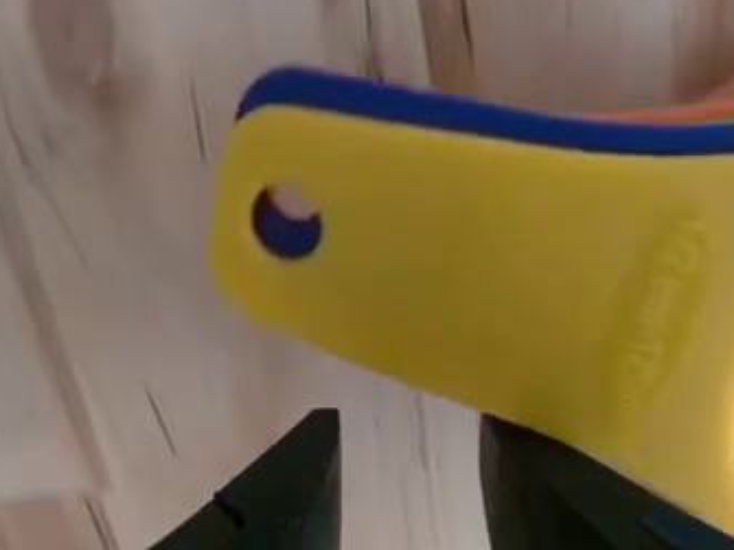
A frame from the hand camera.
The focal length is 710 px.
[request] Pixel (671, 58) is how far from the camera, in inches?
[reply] Estimated at 5.3 in.
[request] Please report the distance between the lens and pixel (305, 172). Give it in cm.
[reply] About 9.1 cm.
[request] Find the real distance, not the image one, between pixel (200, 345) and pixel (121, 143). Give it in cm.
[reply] approx 4.6 cm
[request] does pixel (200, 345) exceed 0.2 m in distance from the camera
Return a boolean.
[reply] false
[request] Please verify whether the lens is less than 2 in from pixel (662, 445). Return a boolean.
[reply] false
